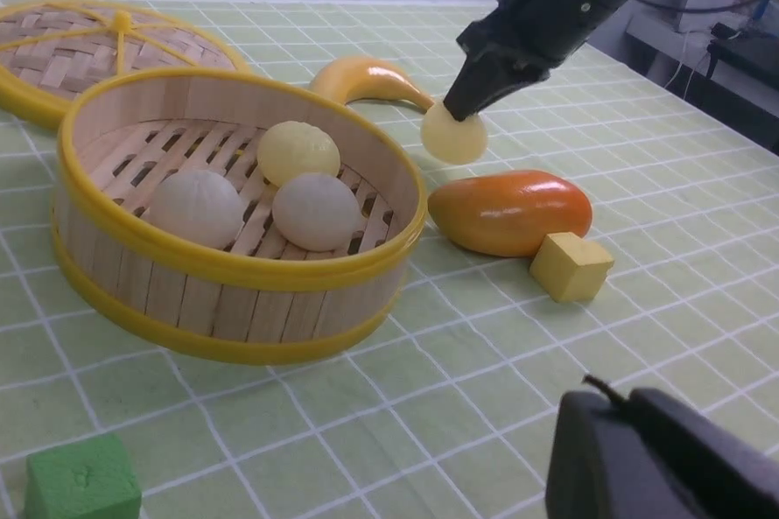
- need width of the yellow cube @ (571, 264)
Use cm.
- 4.9 cm.
